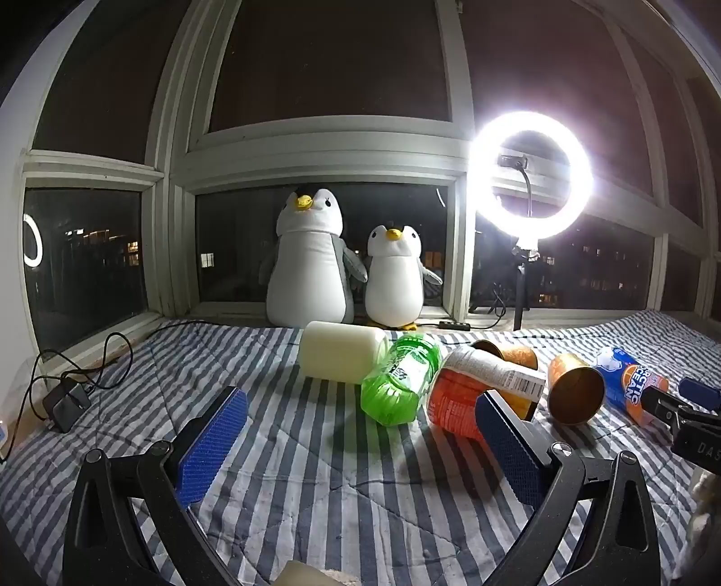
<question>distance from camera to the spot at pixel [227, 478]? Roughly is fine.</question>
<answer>18 cm</answer>
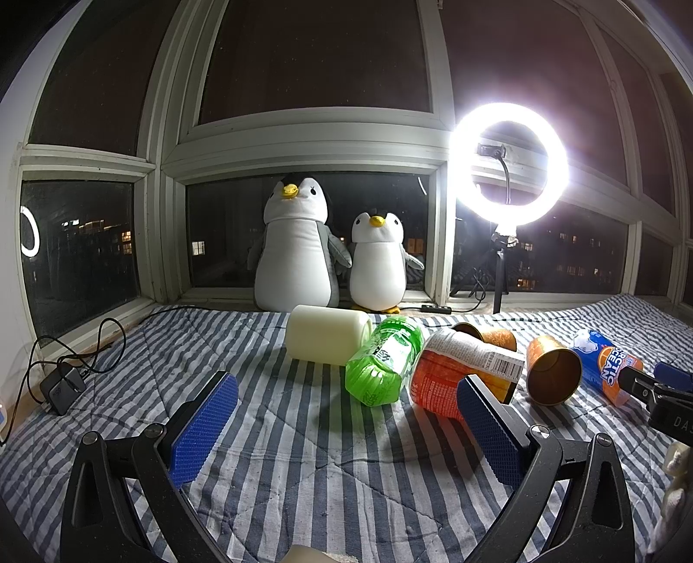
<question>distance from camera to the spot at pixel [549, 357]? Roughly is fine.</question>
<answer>25 cm</answer>
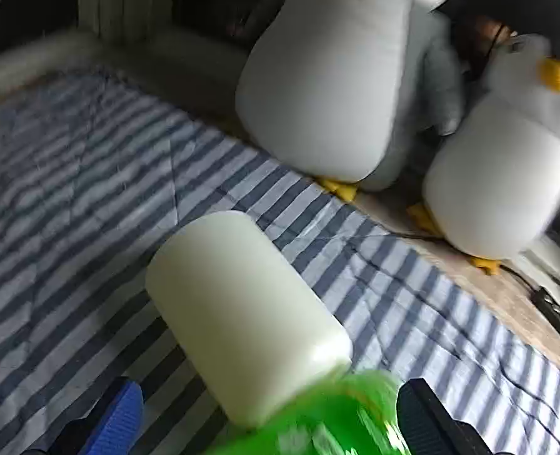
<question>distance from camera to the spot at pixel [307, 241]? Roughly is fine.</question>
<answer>29 cm</answer>
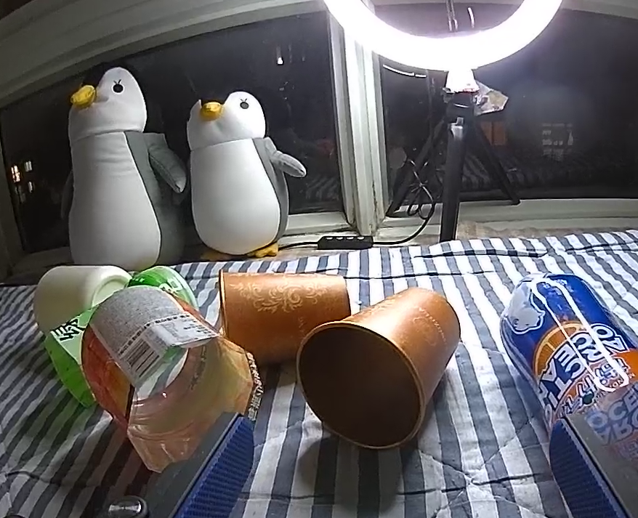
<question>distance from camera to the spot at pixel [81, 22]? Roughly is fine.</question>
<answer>53 cm</answer>
